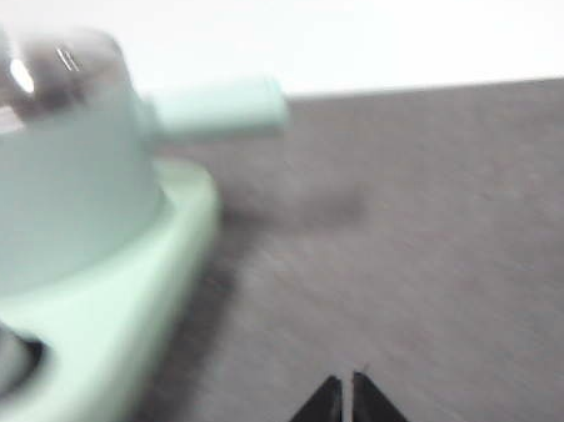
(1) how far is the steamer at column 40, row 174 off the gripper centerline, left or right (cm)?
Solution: Left 14.1 cm
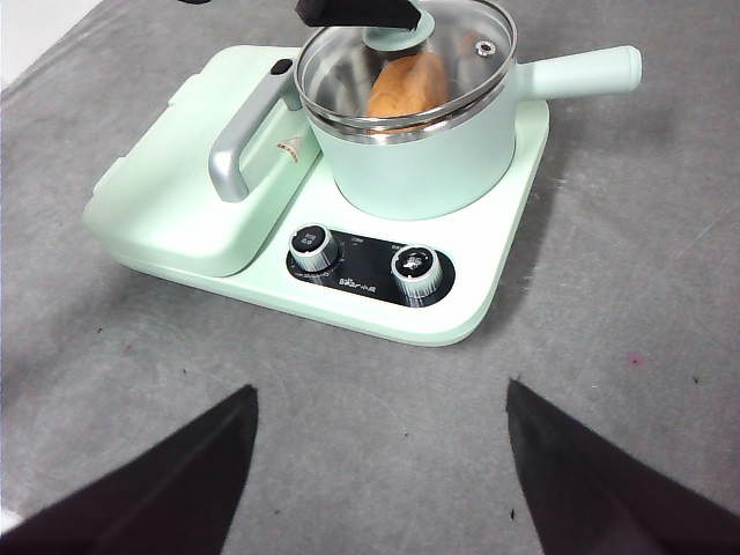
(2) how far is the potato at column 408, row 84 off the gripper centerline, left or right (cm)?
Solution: Right 2.0 cm
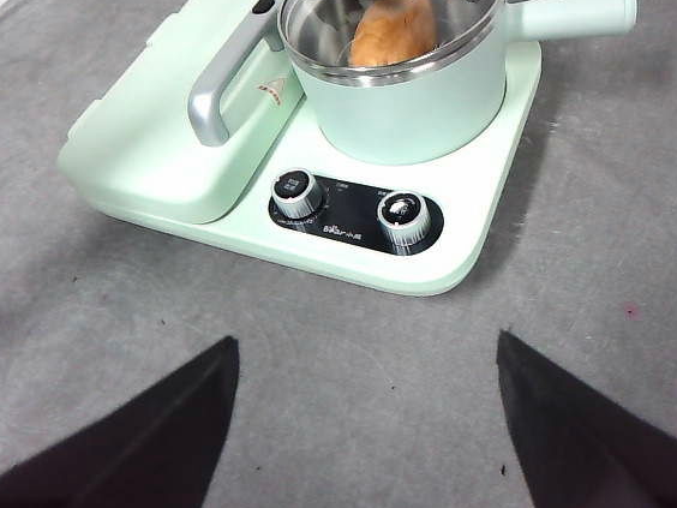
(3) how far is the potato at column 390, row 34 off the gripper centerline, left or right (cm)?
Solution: Right 1.7 cm
